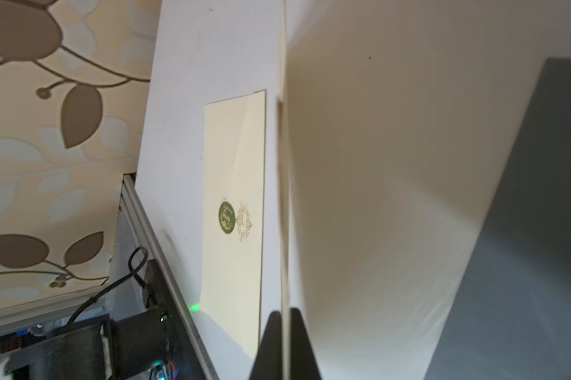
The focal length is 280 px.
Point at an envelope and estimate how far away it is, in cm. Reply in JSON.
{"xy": [232, 117], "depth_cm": 27.9}
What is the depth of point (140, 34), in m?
0.484
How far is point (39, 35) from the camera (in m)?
0.408
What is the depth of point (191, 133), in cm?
34.9
